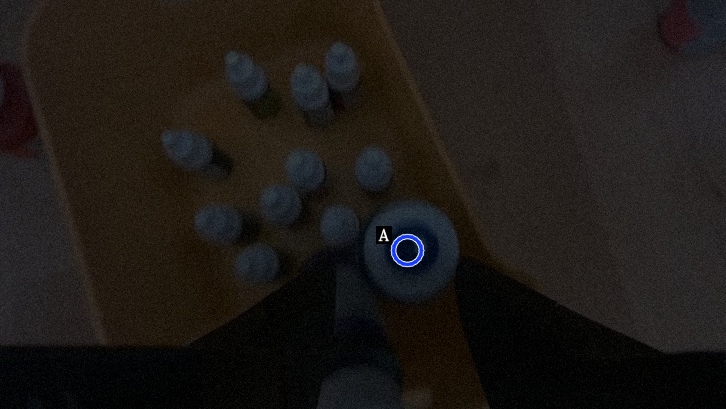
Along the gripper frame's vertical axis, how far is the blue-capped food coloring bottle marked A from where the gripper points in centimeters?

1.0 cm up.

